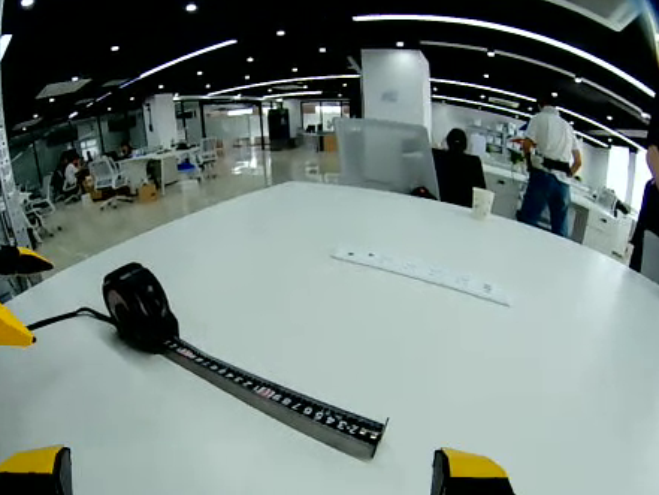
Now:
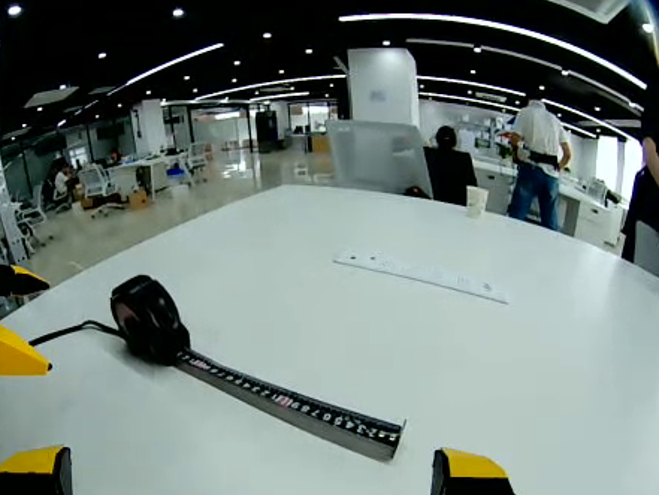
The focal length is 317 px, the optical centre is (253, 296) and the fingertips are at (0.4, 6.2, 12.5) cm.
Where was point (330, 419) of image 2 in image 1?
[311, 413]
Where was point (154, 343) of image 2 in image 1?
[140, 329]
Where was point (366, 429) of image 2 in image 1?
[347, 426]
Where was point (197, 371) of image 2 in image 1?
[184, 360]
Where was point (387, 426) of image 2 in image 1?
[369, 424]
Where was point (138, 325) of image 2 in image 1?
[127, 312]
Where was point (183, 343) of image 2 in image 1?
[171, 331]
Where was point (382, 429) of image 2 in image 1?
[364, 426]
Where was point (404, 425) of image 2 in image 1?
[386, 423]
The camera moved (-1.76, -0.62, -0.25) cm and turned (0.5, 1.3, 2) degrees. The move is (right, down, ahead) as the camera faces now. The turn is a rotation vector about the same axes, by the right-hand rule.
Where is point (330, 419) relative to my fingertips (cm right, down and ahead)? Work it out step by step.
Same point in image 1: (311, 413)
Lens distortion: too large to triangulate
Depth by eye: about 23.0 cm
Right of the camera: about 6.1 cm
Down from the camera: about 9.6 cm
Offset = (right, down, depth) - fingertips = (6.1, 9.6, 23.0) - (0.4, 6.2, 12.5) = (5.7, 3.4, 10.5) cm
Would closing now pinch that exact spot? no
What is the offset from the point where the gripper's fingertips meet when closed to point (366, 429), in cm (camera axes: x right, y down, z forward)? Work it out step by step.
Same point in image 1: (347, 426)
Lens distortion: too large to triangulate
Depth by eye: about 21.4 cm
Right of the camera: about 8.6 cm
Down from the camera: about 10.0 cm
Offset = (right, down, depth) - fingertips = (8.6, 10.0, 21.4) - (0.4, 6.2, 12.5) = (8.2, 3.8, 8.9) cm
Would closing now pinch that exact spot? no
